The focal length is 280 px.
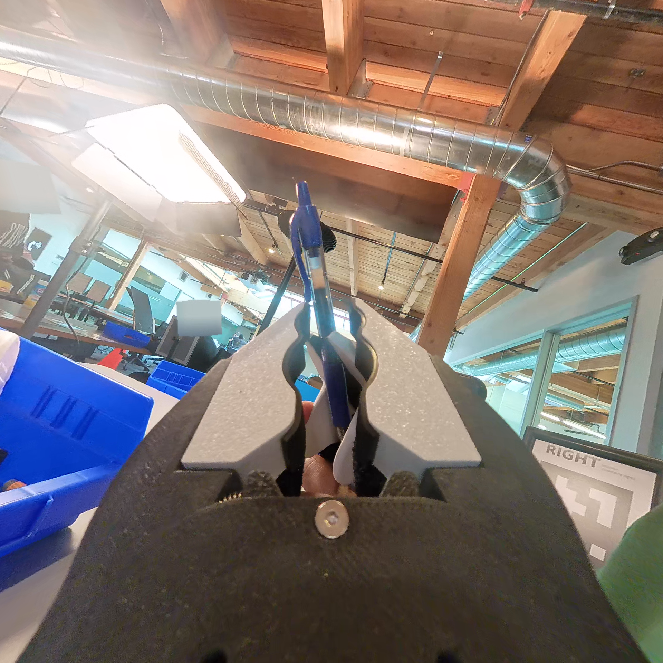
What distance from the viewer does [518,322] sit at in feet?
11.711

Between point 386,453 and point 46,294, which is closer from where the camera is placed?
point 386,453

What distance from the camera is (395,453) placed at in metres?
0.067

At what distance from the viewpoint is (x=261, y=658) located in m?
0.037

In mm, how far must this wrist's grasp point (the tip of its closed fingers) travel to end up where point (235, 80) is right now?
2576

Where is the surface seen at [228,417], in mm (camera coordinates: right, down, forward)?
(-27, 23, 74)

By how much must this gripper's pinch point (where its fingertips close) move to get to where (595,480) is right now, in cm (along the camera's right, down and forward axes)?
(51.8, 30.9, 39.4)

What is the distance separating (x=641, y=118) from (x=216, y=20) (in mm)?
3214

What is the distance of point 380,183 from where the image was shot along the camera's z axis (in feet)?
7.735

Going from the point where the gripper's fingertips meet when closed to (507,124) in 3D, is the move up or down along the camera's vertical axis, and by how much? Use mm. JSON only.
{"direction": "up", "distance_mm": 1351}

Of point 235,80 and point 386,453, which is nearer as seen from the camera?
point 386,453

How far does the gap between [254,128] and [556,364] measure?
4.568 meters

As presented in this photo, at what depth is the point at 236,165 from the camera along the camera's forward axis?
2.552 m

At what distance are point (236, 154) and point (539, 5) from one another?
2260 mm

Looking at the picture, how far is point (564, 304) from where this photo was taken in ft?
8.941

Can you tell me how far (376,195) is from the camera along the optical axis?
7.736 ft

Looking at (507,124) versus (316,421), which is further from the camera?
(507,124)

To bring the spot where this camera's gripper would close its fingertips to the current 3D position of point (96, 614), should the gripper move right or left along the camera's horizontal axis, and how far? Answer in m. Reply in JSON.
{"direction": "left", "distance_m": 0.034}

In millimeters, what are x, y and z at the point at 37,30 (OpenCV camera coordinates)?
(-2524, -2583, 2385)

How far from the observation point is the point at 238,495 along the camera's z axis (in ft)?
0.208

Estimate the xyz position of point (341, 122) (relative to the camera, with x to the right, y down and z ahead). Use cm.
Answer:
(6.4, -136.5, 181.8)

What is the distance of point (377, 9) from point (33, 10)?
3.340m

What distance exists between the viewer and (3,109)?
3164 millimetres

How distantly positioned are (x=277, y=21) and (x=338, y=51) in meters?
0.773

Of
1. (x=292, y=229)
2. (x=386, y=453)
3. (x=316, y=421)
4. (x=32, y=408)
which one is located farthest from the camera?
(x=32, y=408)

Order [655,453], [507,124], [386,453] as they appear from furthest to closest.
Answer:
[507,124]
[655,453]
[386,453]

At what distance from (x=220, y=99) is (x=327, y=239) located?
128.1 cm
